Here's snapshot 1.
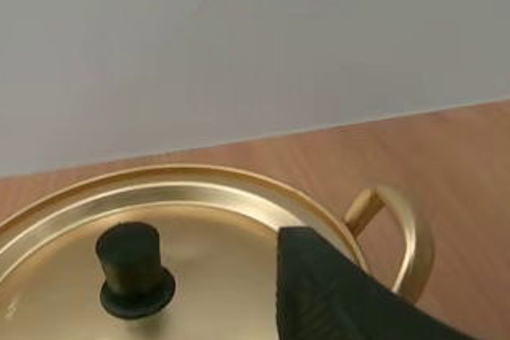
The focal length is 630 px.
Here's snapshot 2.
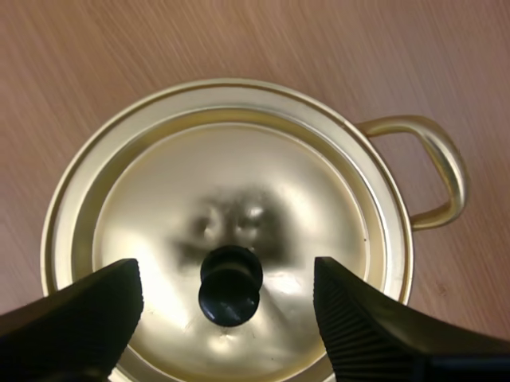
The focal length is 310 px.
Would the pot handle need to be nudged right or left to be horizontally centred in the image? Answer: left
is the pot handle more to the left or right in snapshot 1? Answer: right
